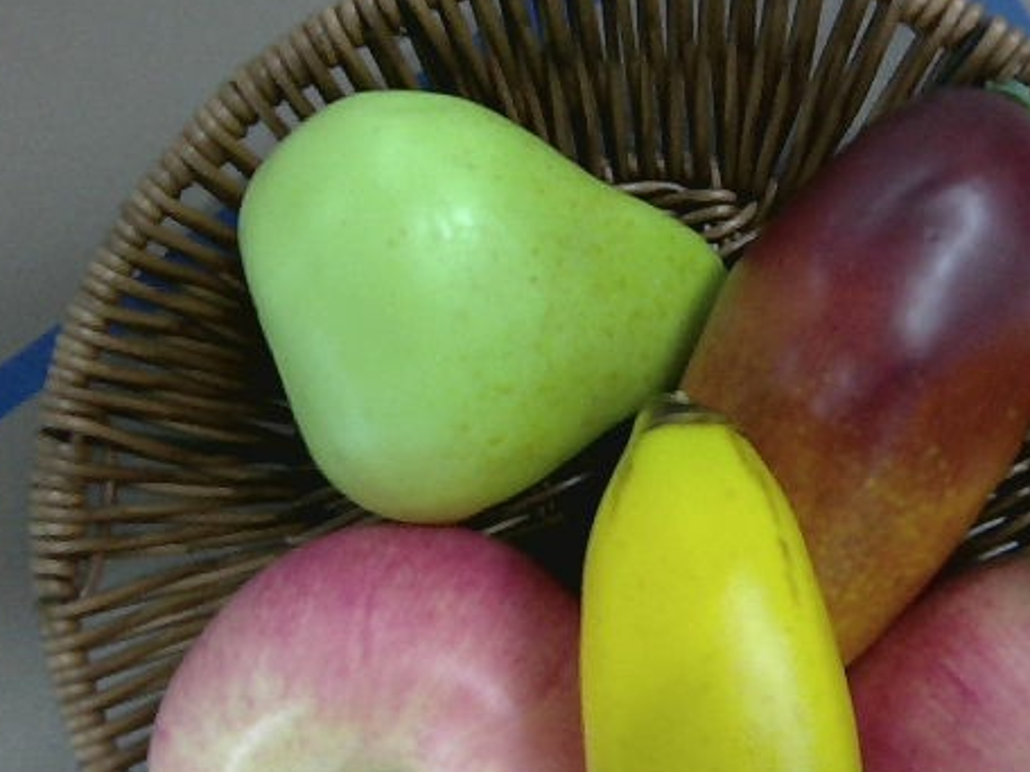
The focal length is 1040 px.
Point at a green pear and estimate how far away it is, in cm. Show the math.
Pixel: (475, 305)
Edge pixels: (245, 198), (617, 421)
Size in pixels = sqrt((617 - 245)^2 + (421 - 198)^2) = 434 px
Actual size ≈ 7.5 cm
Distance from the camera = focal length * actual size / size in pixels = 1040 * 7.5 / 434 = 18.0 cm
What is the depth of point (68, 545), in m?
0.194
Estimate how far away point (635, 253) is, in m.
0.181
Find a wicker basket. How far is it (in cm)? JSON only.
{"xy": [701, 57], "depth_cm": 21.1}
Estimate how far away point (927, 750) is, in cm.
16.7
